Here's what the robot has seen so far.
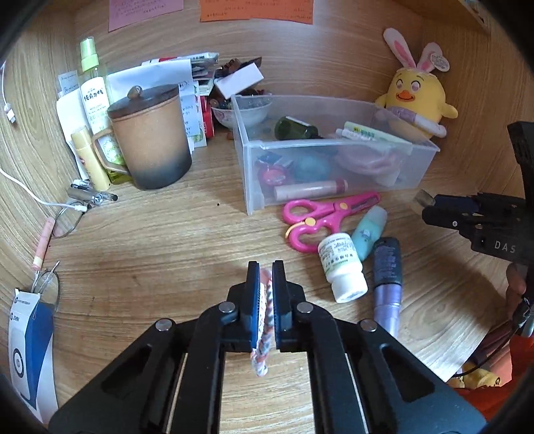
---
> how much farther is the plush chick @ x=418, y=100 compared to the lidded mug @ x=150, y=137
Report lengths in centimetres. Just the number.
10.0
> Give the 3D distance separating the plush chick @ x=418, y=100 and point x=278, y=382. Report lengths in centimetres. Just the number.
48.7
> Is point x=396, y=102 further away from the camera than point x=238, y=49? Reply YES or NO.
YES
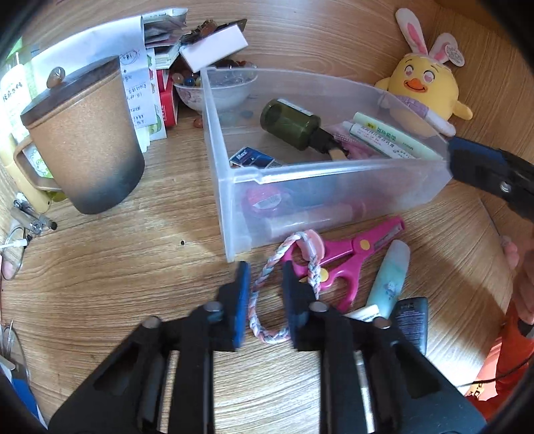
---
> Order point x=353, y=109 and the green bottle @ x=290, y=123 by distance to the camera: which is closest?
green bottle @ x=290, y=123
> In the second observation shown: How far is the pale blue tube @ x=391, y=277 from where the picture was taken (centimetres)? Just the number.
12.4
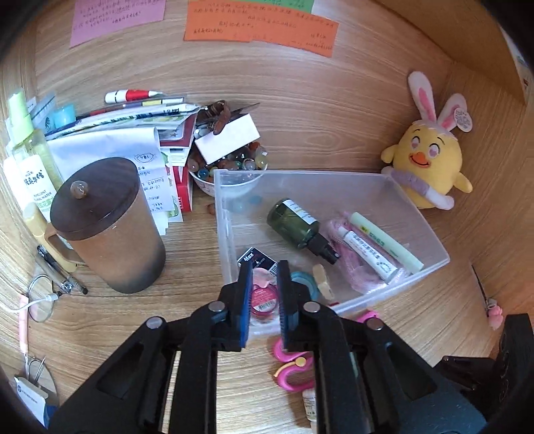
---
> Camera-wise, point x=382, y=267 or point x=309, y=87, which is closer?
point x=382, y=267
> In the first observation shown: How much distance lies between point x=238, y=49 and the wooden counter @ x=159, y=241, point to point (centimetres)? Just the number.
34.8
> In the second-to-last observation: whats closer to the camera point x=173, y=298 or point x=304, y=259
point x=173, y=298
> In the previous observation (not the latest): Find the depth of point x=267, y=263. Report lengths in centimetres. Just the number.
13.2
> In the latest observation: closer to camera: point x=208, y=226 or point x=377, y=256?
point x=377, y=256
